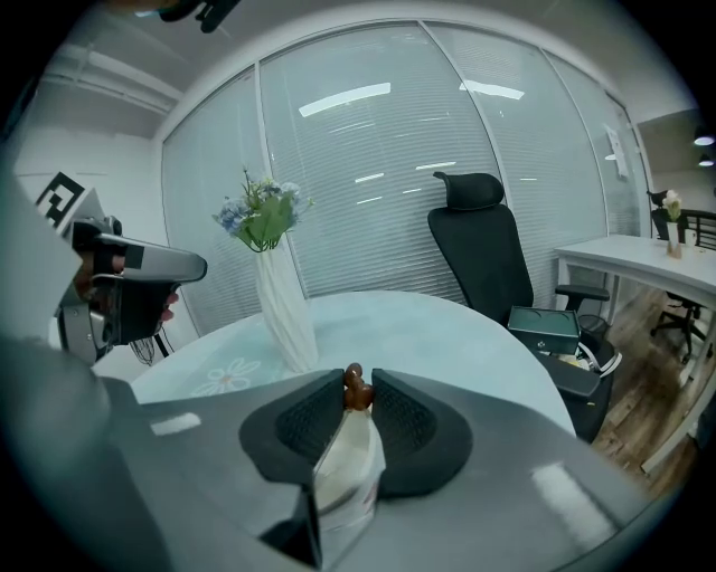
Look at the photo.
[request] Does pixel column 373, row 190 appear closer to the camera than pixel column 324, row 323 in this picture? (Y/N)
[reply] N
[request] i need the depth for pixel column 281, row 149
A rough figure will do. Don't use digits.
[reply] Sixty-six centimetres
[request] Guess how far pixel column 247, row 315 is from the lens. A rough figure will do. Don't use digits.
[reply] Ninety-three centimetres
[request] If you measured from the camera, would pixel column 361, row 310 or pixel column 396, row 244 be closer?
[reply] Pixel column 361, row 310
